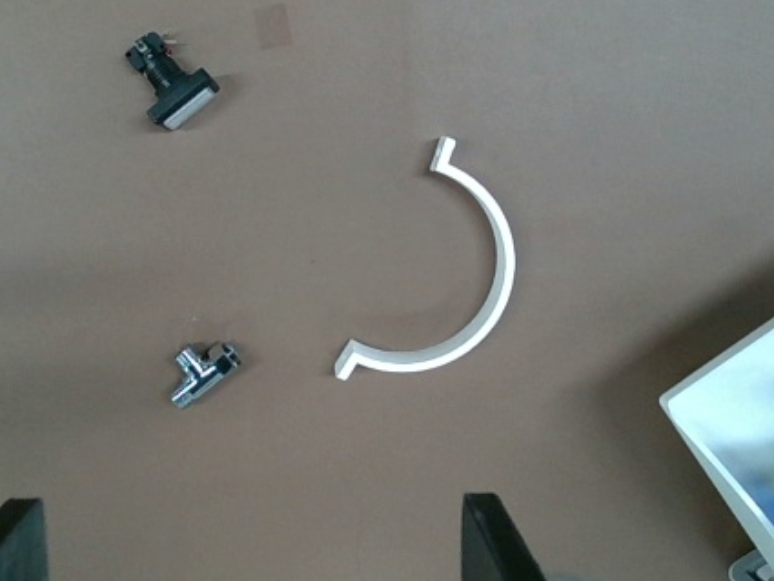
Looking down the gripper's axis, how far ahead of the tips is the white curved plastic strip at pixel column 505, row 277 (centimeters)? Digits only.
35.4
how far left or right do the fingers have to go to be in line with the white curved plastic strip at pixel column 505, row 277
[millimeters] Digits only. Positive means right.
+158
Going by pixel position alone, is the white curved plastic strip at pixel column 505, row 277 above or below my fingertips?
above
